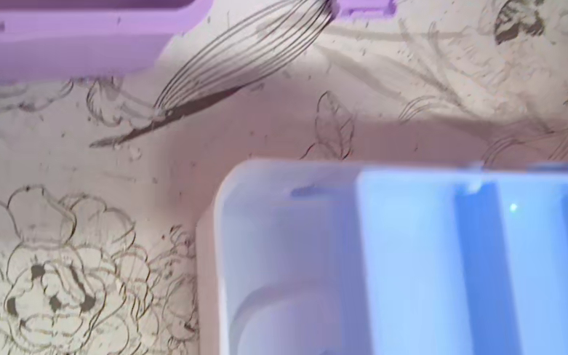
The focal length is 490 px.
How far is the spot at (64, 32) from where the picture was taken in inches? 7.1
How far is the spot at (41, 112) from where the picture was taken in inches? 9.3
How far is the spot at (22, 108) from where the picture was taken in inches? 9.1
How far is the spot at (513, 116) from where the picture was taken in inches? 15.9
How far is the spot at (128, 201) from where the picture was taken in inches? 9.8
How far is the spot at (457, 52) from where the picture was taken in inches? 15.3
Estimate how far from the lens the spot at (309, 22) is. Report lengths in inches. 13.0
